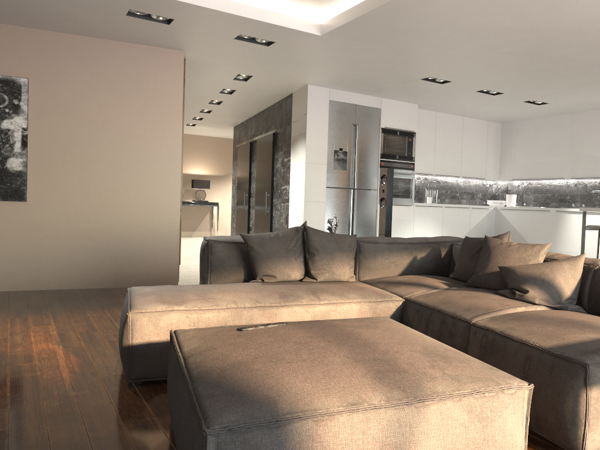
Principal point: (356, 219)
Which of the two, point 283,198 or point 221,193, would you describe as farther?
point 221,193

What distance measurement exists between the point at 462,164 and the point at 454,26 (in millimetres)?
4521

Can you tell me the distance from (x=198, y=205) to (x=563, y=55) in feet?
30.6

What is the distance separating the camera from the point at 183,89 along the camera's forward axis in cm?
574

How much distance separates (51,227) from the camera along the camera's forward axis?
5024 mm

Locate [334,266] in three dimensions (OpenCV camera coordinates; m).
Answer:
(-0.15, 0.31, 3.43)

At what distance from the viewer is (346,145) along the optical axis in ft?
23.5

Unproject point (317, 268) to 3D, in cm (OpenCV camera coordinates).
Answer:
(-26, 32, 338)

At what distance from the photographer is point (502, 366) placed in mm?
2279

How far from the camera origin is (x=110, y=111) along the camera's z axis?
519 cm

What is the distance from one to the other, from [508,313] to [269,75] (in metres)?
4.74

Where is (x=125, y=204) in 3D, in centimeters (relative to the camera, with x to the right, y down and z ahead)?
(-238, -16, 529)

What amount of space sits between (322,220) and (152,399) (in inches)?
185

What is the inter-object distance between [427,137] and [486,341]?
245 inches

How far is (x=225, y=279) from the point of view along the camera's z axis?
11.1ft

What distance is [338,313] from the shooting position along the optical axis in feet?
9.69

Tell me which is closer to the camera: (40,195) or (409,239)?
(409,239)

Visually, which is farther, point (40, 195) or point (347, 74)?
point (347, 74)

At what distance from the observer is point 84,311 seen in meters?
4.17

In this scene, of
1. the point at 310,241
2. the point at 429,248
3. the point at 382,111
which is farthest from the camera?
the point at 382,111

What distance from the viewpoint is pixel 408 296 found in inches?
125

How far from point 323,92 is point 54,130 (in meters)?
3.26

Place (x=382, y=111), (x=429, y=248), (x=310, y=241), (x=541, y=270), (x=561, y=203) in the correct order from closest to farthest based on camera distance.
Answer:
(x=541, y=270) < (x=310, y=241) < (x=429, y=248) < (x=382, y=111) < (x=561, y=203)
